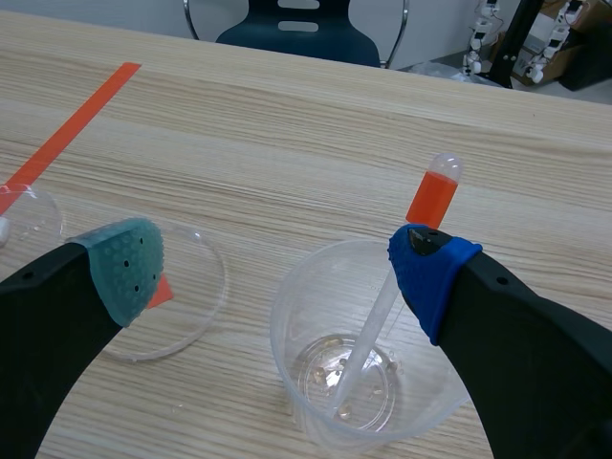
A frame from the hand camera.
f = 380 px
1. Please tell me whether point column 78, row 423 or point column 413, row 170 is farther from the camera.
point column 413, row 170
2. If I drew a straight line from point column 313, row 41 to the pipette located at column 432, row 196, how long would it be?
1.001 m
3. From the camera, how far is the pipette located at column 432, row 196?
0.136 m
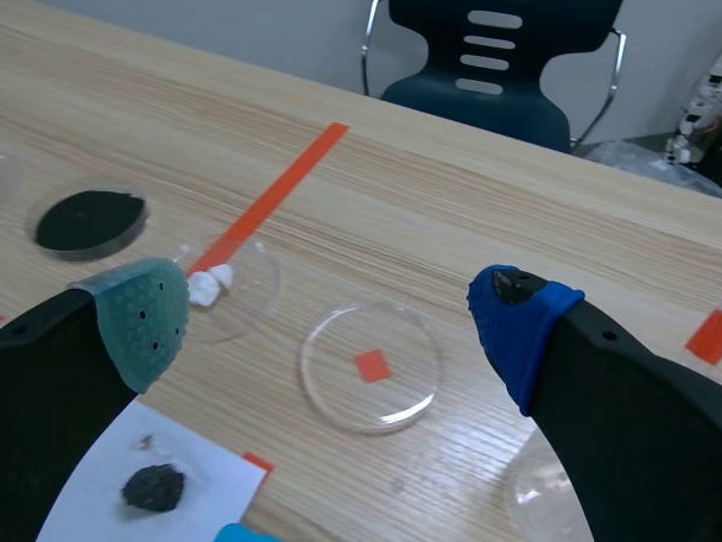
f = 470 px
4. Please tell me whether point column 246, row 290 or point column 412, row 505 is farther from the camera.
point column 246, row 290
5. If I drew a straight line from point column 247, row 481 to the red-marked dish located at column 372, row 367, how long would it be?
0.100 m
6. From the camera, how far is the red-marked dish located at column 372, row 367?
0.306 m
